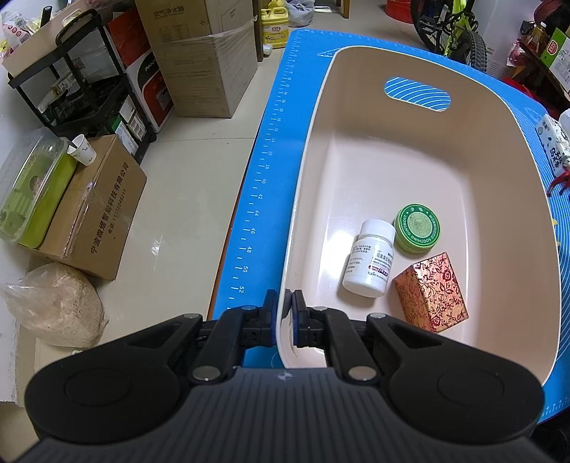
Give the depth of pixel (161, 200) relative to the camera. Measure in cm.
Maybe 78.9 cm.
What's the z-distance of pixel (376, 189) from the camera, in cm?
The camera is 27.1 cm from pixel (376, 189).
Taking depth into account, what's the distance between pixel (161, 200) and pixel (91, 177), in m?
Looks like 0.260 m.
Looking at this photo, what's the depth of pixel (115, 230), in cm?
I'd estimate 67.0 cm.
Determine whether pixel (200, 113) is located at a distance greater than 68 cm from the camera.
Yes
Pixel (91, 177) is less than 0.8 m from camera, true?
Yes
